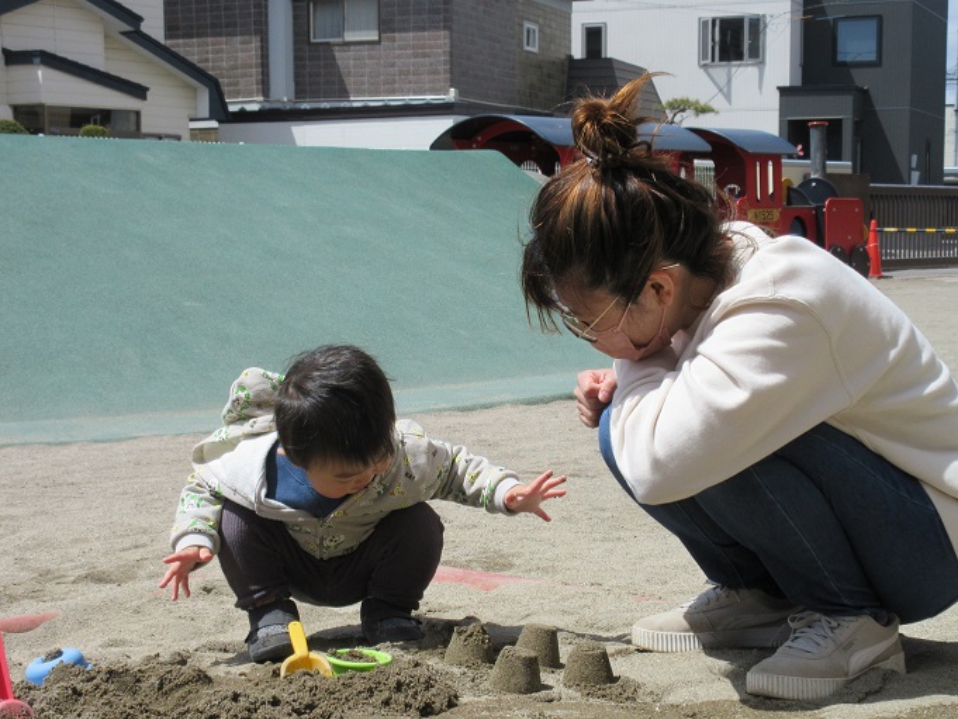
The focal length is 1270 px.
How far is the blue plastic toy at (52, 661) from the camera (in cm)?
267.6
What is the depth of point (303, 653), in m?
2.65
